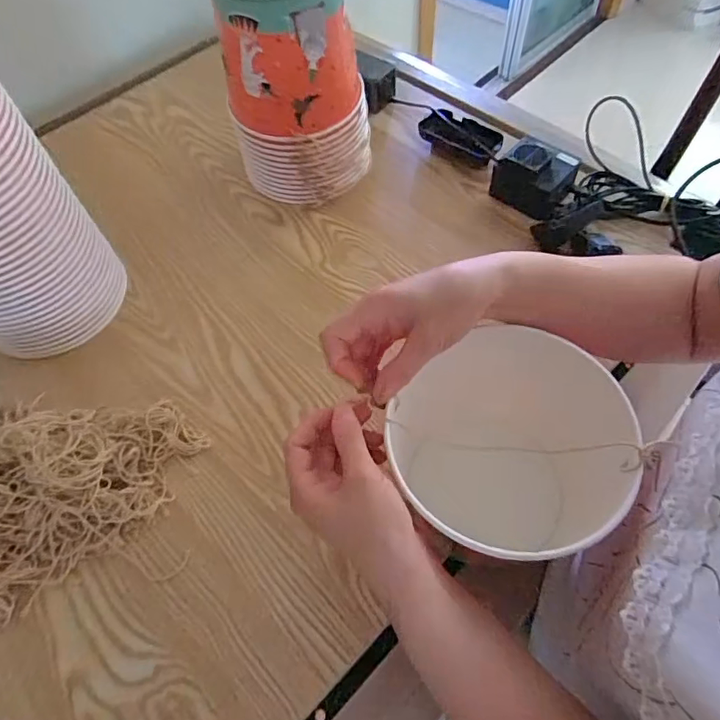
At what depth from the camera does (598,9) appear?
2.084 m

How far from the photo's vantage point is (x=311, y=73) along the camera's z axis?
1.685ft

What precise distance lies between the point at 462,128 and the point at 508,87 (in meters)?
1.616

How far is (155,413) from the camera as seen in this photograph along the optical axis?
18.86 inches

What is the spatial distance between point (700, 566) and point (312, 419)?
0.228 m

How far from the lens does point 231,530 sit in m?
0.445

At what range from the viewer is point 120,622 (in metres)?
0.410

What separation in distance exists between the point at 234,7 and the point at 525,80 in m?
1.964

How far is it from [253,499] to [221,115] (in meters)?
0.555

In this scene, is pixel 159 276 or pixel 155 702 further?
pixel 159 276

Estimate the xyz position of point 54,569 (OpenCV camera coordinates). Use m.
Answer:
(-0.253, 0.174, 0.424)

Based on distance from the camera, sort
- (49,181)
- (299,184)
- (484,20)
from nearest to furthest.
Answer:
(49,181)
(299,184)
(484,20)

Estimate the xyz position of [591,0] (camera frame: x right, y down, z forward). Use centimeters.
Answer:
(91.7, -142.7, 203.3)

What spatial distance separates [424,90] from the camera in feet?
2.389

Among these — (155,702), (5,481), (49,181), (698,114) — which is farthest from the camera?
(698,114)

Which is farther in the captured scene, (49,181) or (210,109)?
(210,109)

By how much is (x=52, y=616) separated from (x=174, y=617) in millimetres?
100

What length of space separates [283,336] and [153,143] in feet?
1.312

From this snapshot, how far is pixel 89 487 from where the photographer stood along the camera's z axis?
1.417 feet

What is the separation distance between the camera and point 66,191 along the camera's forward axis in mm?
501

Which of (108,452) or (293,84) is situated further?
(293,84)

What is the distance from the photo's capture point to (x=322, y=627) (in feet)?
1.326

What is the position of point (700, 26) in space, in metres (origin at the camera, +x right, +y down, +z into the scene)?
(1.436, -1.408, 2.161)
